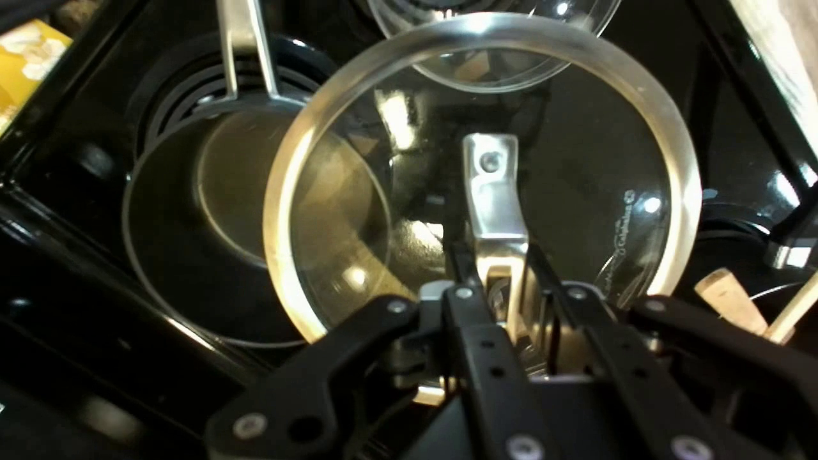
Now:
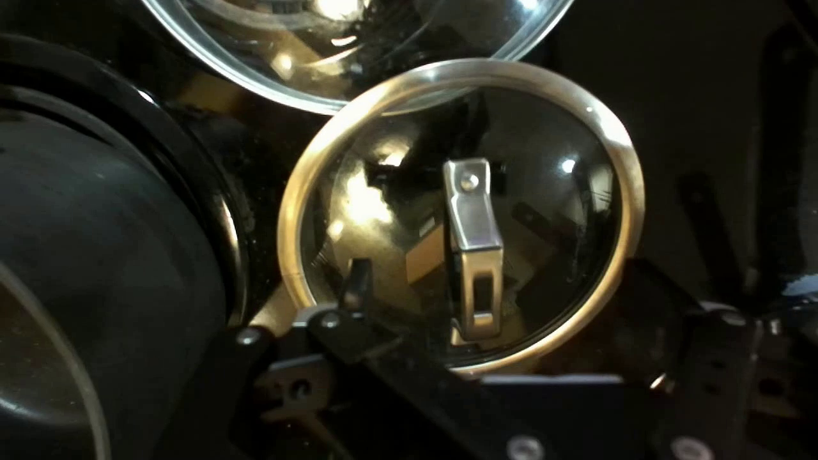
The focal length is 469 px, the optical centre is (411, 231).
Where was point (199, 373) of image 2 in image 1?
on the gripper
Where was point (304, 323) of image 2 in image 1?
on the gripper
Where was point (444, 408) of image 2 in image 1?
on the gripper
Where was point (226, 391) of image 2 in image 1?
on the gripper
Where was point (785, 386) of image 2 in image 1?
on the gripper
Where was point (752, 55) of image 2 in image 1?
[686, 65]
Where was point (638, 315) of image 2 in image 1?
on the gripper
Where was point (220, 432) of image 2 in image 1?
on the gripper
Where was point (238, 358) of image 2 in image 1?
on the gripper
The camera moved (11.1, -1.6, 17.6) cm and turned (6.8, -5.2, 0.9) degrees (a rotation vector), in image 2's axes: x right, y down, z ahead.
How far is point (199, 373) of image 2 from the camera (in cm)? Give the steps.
In image 1: it moves with the camera, so can't triangulate
Estimated depth: about 9.6 cm
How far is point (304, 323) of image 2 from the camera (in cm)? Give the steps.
In image 1: it moves with the camera, so can't triangulate
Estimated depth: about 11.7 cm
